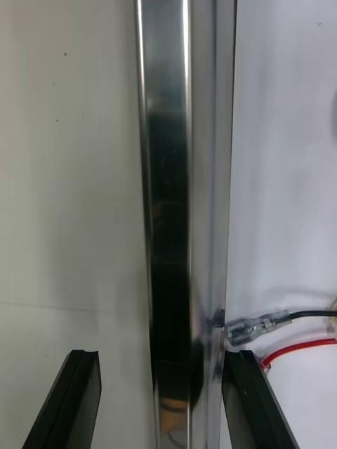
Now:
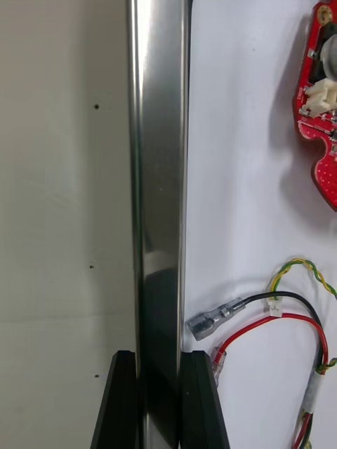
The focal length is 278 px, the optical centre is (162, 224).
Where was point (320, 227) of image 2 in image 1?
out of view
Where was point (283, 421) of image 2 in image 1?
out of view
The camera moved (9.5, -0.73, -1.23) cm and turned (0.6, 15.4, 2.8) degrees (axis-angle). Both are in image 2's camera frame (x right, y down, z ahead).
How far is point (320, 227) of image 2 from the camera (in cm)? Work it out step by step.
Same point in image 1: out of view, so can't triangulate
Estimated depth ≈ 13.3 cm
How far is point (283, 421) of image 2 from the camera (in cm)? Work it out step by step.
Same point in image 1: out of view, so can't triangulate
Estimated depth ≈ 16.9 cm
